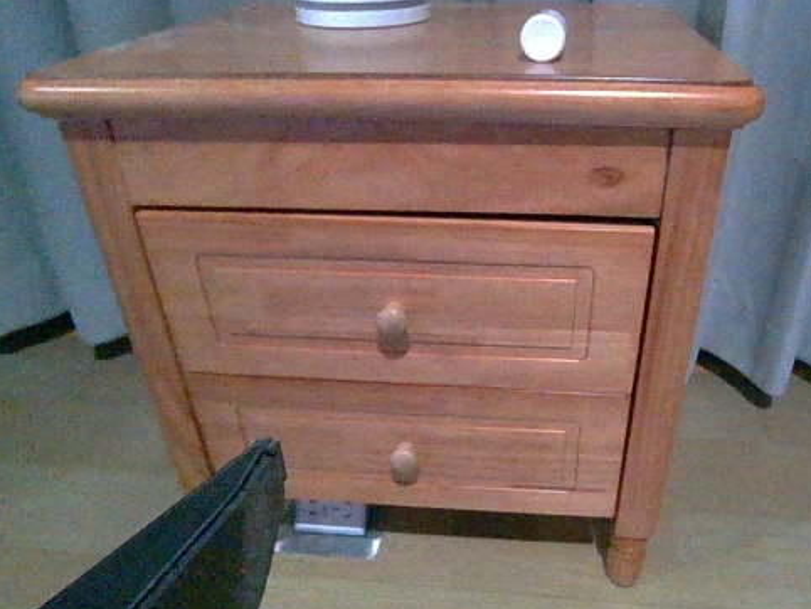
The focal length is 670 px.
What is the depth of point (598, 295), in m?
0.50
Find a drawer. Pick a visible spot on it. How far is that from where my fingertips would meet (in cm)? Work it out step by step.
Where the fingertips would meet: at (551, 464), depth ≈ 10.0 cm
Drawer: at (394, 305), depth ≈ 51.7 cm
Forward = object depth - fingertip depth = 51.7 - 10.0 = 41.7 cm
Right of the fingertips ≈ -8.8 cm
Down from the fingertips ≈ -2.9 cm
Total distance = √(forward² + right² + down²) = √(41.7² + (-8.8)² + (-2.9)²) = 42.7 cm
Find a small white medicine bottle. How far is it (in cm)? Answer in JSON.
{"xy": [544, 36], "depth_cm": 46.2}
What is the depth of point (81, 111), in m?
0.45
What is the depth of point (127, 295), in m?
0.53
